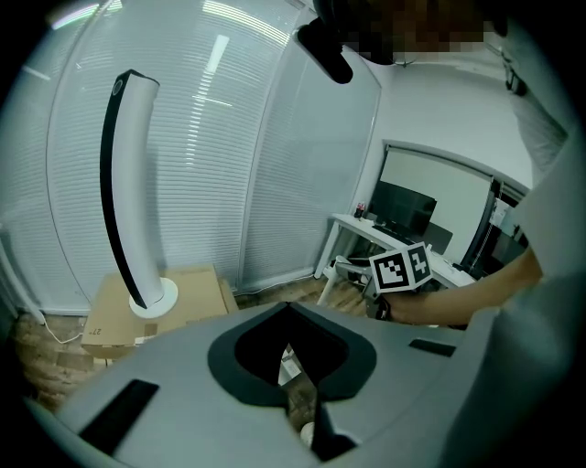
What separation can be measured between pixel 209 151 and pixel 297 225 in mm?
824

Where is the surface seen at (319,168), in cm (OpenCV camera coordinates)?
(22.0, -51.3, 101.8)

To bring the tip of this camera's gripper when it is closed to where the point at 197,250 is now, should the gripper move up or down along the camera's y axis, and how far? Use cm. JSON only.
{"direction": "down", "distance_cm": 5.5}

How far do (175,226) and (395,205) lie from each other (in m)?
1.805

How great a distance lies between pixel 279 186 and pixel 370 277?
0.805m

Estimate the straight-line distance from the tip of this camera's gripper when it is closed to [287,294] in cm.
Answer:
122.8

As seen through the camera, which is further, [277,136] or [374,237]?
[374,237]

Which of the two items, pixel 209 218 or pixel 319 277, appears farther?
pixel 319 277

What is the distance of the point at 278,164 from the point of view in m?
0.821

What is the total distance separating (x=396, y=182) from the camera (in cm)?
141.9

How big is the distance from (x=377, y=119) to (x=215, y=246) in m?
2.058

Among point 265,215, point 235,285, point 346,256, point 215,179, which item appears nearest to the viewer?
point 215,179

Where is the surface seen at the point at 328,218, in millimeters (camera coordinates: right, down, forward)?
(377, -157, 1370)

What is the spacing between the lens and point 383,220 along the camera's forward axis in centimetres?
136.4

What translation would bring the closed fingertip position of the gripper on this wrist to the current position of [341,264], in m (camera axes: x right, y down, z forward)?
(0.111, 0.022, 0.204)

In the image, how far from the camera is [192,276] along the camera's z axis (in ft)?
2.157

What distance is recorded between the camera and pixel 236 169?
0.688m

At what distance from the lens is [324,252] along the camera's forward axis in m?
1.440

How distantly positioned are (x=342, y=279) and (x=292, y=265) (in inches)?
29.29

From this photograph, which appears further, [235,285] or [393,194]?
[393,194]

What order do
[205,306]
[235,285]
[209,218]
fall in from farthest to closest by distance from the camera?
[235,285], [209,218], [205,306]

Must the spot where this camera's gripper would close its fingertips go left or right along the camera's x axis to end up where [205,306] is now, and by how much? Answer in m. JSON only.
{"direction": "left", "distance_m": 0.401}

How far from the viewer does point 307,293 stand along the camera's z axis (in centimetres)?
128.8

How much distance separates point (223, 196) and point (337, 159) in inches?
38.29

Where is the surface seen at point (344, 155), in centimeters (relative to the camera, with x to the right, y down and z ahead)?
(49.0, -71.2, 111.8)

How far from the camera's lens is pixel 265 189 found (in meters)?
0.849

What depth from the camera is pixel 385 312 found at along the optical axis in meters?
0.217
